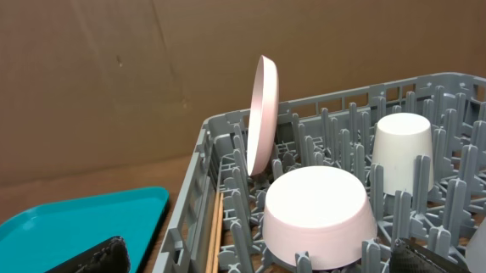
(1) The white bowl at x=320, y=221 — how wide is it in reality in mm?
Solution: 103
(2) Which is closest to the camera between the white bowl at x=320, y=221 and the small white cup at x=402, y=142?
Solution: white bowl
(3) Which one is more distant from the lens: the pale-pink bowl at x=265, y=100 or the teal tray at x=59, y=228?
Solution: teal tray
